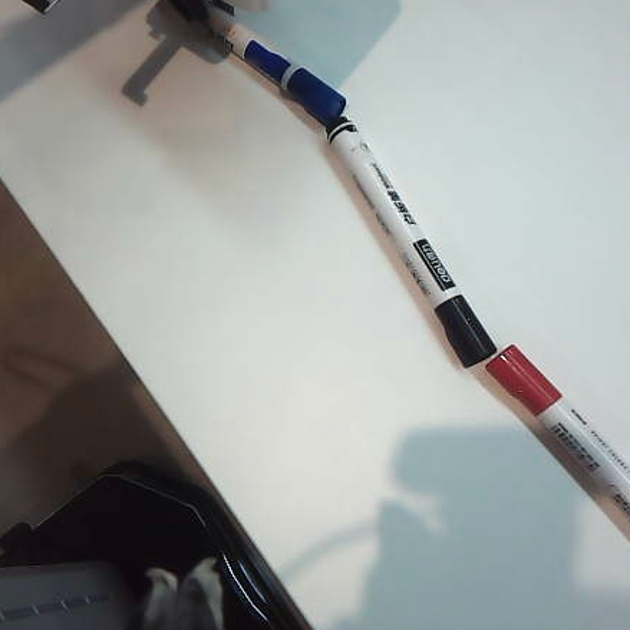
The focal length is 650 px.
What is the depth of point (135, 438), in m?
1.204
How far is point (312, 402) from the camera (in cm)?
32.6
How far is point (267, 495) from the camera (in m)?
0.321
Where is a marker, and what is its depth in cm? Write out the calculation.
Location: (511, 368)
Edge pixels: (590, 474), (615, 450)
Size in pixels = √((615 − 590)² + (474 − 450)²) = 35 px
Actual size ≈ 1.5 cm
Depth = focal length × actual size / size in pixels = 650 × 1.5 / 35 = 27.9 cm
